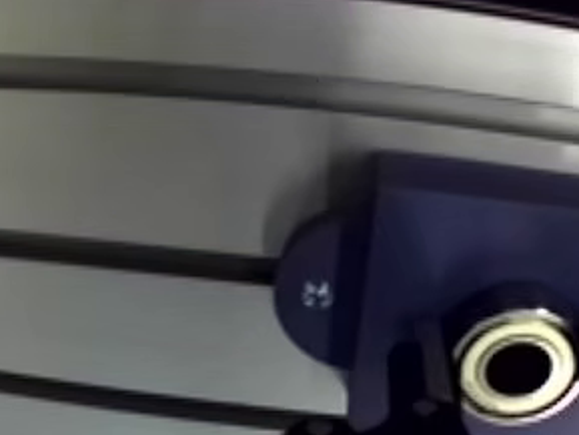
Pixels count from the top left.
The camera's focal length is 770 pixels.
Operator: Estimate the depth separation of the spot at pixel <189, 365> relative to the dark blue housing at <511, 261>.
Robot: 49 mm
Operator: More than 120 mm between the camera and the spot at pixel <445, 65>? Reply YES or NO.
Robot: YES
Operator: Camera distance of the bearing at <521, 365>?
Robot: 175 mm
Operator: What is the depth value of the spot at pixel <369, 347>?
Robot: 182 mm
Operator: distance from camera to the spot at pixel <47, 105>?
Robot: 193 mm
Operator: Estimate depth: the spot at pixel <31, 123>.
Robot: 195 mm
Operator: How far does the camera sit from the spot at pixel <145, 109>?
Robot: 191 mm
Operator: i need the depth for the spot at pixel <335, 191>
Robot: 195 mm
